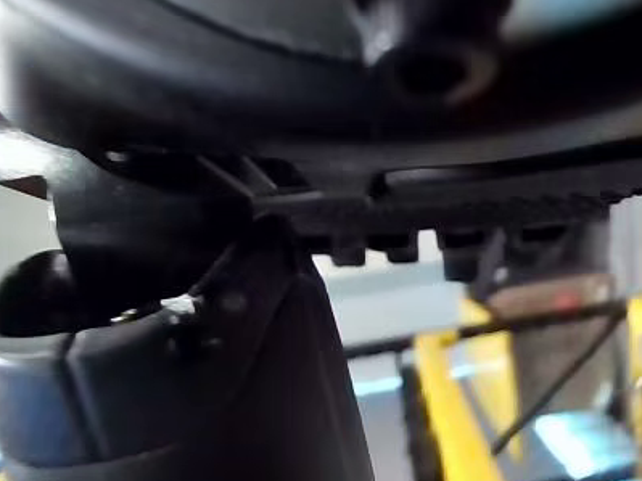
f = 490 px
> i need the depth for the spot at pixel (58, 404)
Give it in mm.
52
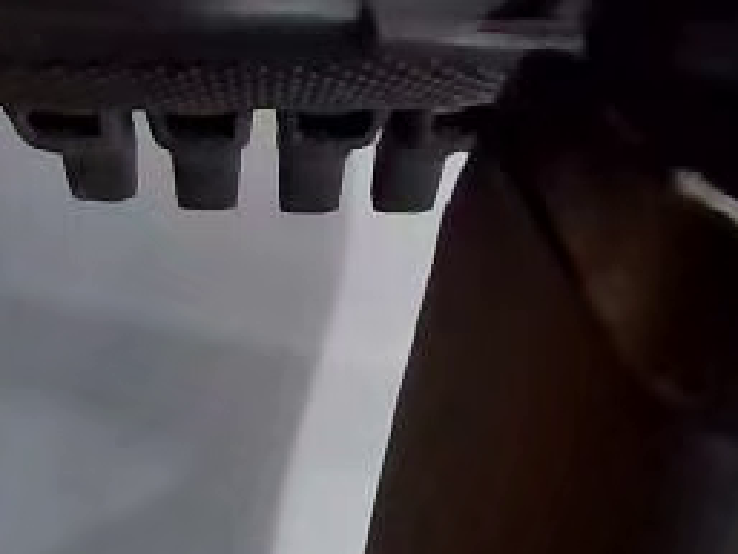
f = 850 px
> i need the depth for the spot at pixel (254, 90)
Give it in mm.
77
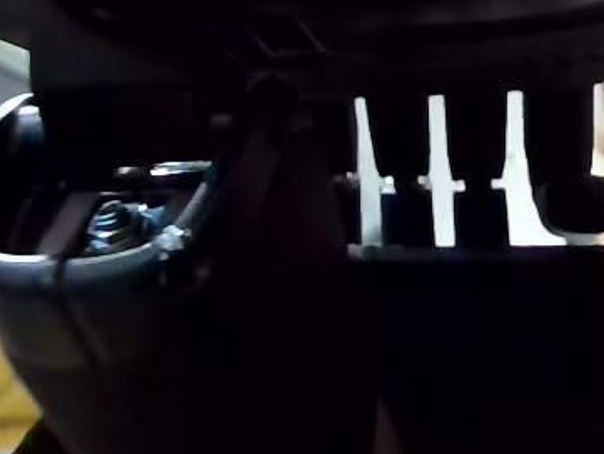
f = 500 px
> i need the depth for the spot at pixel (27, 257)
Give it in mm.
59
